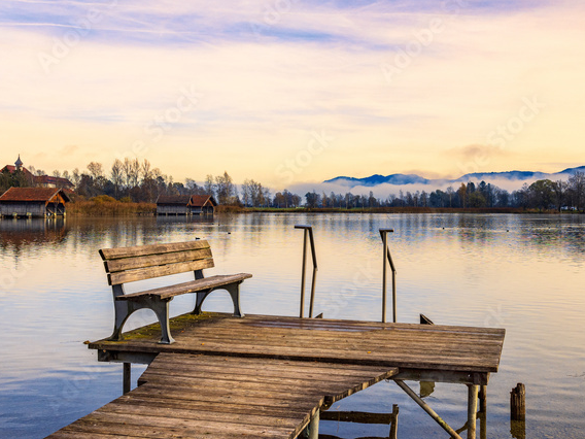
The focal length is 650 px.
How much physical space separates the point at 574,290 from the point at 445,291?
4.46 meters

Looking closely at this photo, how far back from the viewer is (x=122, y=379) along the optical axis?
11.6 meters

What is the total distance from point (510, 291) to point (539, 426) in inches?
530

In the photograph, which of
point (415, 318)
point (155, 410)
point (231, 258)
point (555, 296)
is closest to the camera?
point (155, 410)

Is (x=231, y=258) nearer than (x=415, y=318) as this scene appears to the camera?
No

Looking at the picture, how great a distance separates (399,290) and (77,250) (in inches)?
852

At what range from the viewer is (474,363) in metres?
7.56

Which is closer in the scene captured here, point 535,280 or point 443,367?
point 443,367

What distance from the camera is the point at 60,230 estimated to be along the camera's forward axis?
62449 millimetres

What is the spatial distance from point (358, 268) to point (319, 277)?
3.69m

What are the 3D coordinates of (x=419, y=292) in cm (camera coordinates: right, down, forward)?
(434, 248, 2176)

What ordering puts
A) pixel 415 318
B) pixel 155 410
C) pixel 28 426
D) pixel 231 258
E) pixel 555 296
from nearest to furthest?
1. pixel 155 410
2. pixel 28 426
3. pixel 415 318
4. pixel 555 296
5. pixel 231 258

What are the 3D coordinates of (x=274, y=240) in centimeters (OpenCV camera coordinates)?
(-124, 157, 4902)

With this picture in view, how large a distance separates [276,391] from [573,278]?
20.8 meters

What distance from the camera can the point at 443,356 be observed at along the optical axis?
7.98 meters

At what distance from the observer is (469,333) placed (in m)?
9.43

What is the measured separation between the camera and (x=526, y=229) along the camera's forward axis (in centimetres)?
6665

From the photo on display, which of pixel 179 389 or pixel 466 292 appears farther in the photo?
pixel 466 292

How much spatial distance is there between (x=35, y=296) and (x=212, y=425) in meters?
16.8

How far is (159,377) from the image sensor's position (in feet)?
24.5

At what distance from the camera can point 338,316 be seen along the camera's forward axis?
16877 millimetres

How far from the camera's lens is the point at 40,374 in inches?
470

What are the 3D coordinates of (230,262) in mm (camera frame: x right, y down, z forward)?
(-2904, 2037, 31732)
